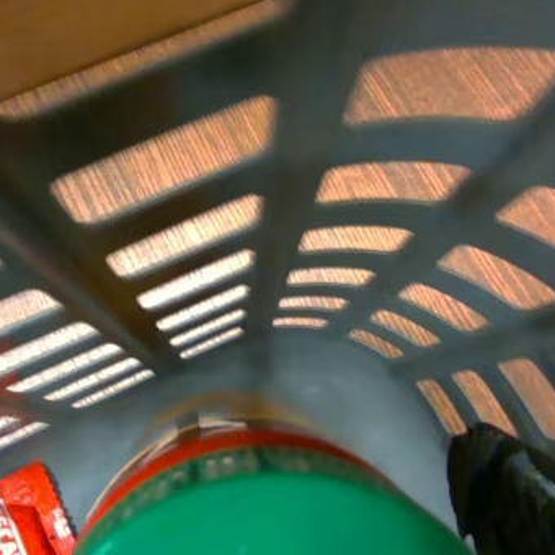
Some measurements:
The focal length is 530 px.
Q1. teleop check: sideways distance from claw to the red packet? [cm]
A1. Left 6.4cm.

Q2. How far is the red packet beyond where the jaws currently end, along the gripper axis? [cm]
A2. 4.5cm.

